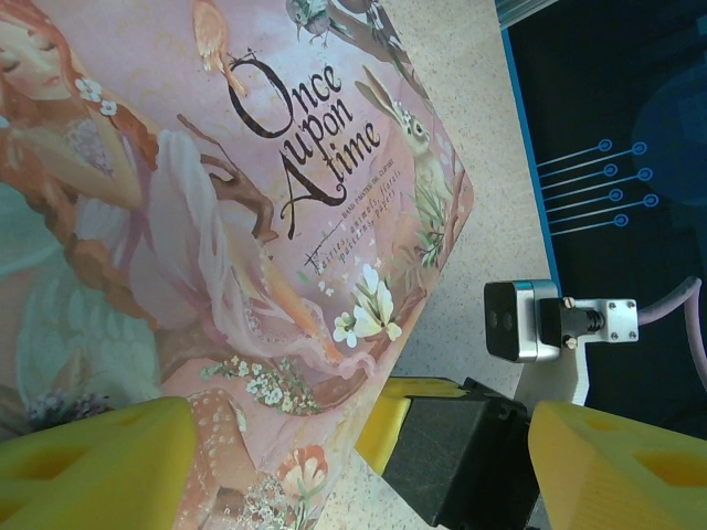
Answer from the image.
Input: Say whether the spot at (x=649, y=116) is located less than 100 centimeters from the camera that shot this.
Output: Yes
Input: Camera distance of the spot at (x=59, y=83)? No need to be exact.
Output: 10 centimeters
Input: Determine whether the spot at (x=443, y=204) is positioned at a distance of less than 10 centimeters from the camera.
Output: No
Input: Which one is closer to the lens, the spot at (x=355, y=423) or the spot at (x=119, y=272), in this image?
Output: The spot at (x=119, y=272)
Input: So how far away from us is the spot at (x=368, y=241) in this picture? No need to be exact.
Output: 17 centimeters
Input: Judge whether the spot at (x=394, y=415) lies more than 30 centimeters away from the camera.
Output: No
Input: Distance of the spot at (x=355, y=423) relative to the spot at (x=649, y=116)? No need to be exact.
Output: 64 centimeters
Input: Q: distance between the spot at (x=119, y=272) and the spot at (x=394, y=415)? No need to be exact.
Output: 13 centimeters
